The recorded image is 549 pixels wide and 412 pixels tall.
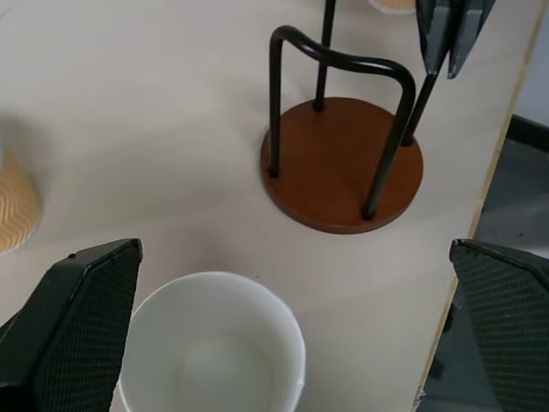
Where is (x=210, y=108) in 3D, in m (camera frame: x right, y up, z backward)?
(-0.047, 0.071, -0.338)

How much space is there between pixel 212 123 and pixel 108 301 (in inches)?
10.35

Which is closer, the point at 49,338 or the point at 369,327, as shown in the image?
the point at 49,338

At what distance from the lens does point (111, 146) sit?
32.3 cm

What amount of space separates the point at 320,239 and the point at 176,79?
164mm

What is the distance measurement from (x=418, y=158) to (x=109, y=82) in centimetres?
23.1

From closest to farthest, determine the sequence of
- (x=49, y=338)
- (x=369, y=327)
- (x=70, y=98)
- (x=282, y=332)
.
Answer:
(x=49, y=338) → (x=282, y=332) → (x=369, y=327) → (x=70, y=98)

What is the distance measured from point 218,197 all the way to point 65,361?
0.24 m

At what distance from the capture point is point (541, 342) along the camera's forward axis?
0.07m

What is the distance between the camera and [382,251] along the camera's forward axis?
0.962 ft

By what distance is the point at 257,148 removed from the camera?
0.32 m

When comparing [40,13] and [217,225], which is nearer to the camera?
[217,225]

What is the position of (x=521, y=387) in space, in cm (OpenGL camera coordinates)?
(4.2, -3.1, -8.0)

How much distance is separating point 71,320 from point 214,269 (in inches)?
8.73

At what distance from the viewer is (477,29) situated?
0.22m

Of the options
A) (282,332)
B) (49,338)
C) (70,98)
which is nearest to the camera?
(49,338)

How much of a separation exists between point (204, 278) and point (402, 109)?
0.12 meters

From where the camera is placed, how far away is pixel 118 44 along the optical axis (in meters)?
0.36

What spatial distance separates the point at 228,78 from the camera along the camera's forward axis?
349 millimetres

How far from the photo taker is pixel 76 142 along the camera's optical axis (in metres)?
0.32

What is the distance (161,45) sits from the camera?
364mm

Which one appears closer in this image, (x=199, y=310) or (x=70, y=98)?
(x=199, y=310)

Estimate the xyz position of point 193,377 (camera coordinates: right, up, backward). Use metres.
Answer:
(-0.044, -0.094, -0.249)
